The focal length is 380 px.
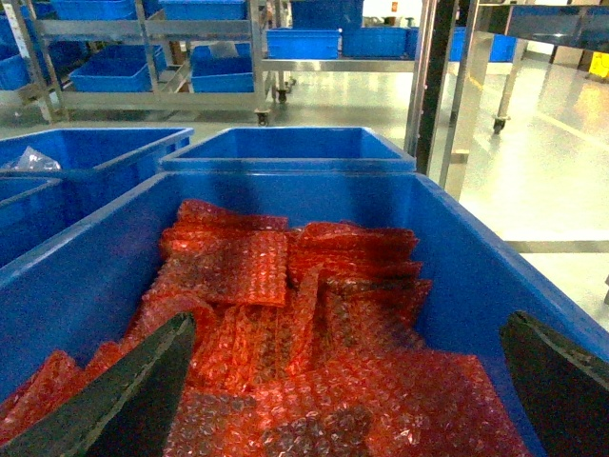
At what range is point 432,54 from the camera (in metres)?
0.69

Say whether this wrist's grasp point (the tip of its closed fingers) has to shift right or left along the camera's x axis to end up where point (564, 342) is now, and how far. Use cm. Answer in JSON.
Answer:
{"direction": "right", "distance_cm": 4.9}

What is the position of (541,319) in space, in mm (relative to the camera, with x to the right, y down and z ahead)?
(133, 48, 219)

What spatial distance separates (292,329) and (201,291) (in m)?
0.10

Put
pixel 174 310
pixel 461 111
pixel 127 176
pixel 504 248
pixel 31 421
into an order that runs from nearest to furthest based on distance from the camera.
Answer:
pixel 31 421 < pixel 504 248 < pixel 174 310 < pixel 127 176 < pixel 461 111

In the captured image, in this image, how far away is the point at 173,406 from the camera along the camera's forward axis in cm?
8.8

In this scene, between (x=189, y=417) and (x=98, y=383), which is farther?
(x=189, y=417)

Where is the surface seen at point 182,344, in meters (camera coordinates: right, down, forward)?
(-0.031, 0.025, 0.090)

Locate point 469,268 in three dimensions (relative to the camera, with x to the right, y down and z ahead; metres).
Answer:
(0.133, 0.027, 0.320)

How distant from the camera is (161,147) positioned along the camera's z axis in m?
0.74

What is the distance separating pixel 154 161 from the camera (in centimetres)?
71.7

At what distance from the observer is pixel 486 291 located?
0.29 m

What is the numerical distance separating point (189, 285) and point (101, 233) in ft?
0.30

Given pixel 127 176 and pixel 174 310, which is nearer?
pixel 174 310

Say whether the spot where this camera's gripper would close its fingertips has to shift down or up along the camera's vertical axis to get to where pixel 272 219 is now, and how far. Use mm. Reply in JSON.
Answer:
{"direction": "up", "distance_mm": 44}

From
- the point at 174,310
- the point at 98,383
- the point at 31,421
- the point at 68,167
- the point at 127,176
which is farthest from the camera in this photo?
the point at 68,167

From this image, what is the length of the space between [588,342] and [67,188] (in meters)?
0.57

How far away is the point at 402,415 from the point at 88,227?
0.28 meters

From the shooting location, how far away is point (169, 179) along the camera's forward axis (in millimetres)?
494

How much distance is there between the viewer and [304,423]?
0.23 m

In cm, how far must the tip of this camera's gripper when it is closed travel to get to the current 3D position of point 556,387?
4.9

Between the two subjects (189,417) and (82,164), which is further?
(82,164)

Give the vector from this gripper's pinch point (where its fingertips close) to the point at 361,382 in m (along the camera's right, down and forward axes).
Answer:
(0.023, 0.071, 0.143)

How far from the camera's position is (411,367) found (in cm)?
25.4

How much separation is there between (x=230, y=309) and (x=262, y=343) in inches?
1.83

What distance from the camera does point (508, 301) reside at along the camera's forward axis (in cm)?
25.6

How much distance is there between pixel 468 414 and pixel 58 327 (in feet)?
0.93
